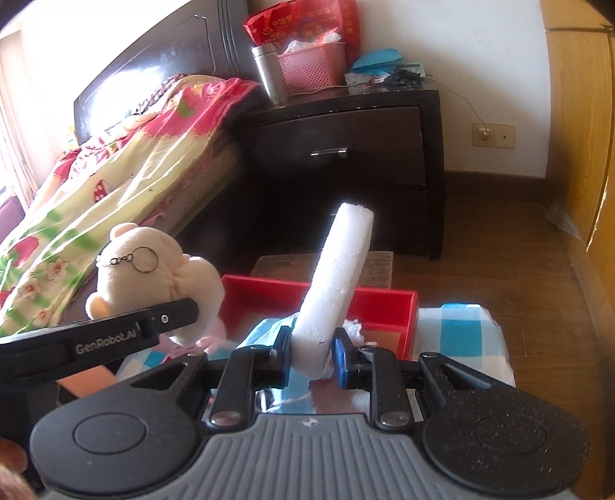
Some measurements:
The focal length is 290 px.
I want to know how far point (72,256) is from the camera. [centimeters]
about 39.8 cm
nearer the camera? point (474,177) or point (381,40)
point (381,40)
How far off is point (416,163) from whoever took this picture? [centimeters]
about 60.9 cm
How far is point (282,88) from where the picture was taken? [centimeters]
about 68.7 cm
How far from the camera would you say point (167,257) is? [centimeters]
about 19.5 cm
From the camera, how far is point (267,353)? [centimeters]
about 9.5 cm
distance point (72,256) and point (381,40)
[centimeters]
about 105.5 cm
